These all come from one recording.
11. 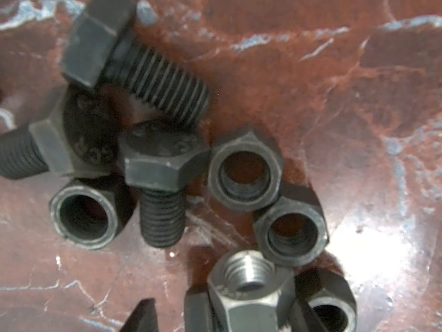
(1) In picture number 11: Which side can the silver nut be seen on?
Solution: Right.
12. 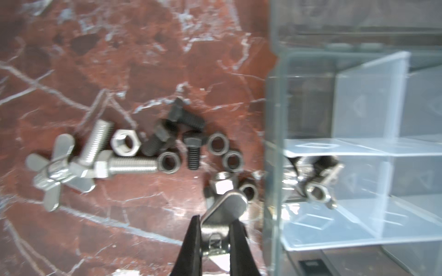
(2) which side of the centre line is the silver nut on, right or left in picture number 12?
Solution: Left.
